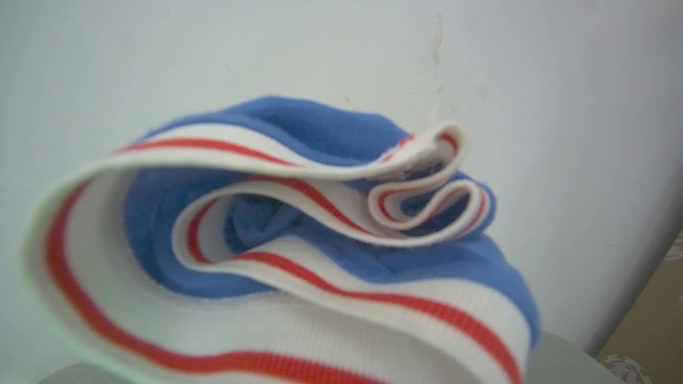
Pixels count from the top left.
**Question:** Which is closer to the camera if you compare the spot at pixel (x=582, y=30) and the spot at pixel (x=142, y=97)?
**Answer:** the spot at pixel (x=142, y=97)

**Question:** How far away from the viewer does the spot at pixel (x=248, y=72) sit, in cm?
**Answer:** 40.4 centimetres

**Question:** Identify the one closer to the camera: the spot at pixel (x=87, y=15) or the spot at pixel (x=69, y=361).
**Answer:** the spot at pixel (x=87, y=15)

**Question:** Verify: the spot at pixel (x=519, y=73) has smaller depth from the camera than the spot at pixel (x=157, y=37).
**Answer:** nope

